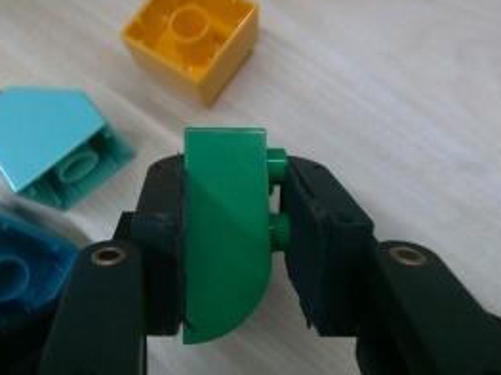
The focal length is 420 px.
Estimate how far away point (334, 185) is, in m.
0.084
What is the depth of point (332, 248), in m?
0.070
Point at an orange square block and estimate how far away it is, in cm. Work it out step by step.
Location: (189, 33)
Edge pixels: (147, 2), (241, 61)
Size in pixels = sqrt((241 - 147)**2 + (61 - 2)**2) = 111 px
Actual size ~ 3.5 cm
Depth = focal length * actual size / size in pixels = 420 * 3.5 / 111 = 13.2 cm
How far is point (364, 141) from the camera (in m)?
0.134
